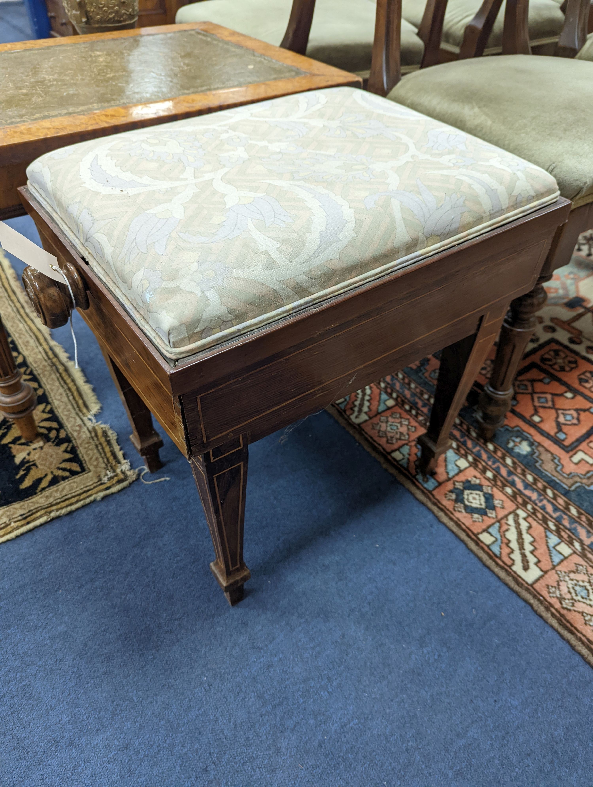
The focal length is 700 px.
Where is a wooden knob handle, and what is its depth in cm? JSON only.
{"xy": [55, 294], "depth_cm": 74.8}
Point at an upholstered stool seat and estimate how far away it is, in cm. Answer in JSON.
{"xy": [276, 209], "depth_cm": 72.3}
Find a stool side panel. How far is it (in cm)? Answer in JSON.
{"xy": [360, 354], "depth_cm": 79.0}
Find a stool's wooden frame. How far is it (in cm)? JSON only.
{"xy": [299, 356], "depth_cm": 72.8}
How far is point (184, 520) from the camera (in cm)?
109.8
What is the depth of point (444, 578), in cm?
102.9
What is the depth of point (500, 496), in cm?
114.0
